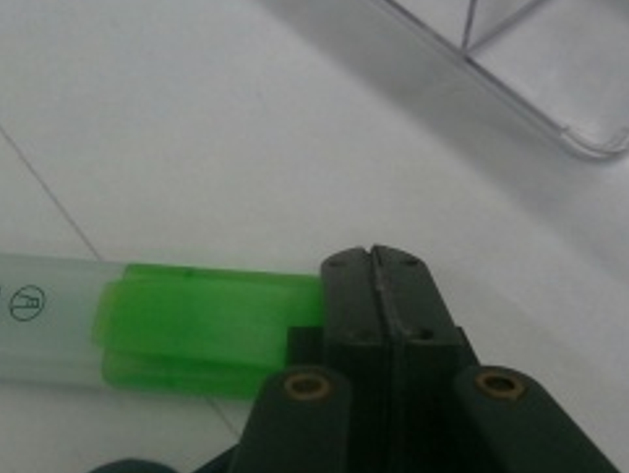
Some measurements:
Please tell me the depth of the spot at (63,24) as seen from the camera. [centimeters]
Somewhere near 15.7 cm.
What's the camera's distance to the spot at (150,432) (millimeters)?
Looks like 108 mm.
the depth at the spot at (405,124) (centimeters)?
The spot at (405,124) sits about 13.3 cm away.
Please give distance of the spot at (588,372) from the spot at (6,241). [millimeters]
Looks like 126 mm.
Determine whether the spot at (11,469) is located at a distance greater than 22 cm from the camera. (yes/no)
no
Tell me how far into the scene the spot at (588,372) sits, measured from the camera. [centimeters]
The spot at (588,372) sits about 10.5 cm away.
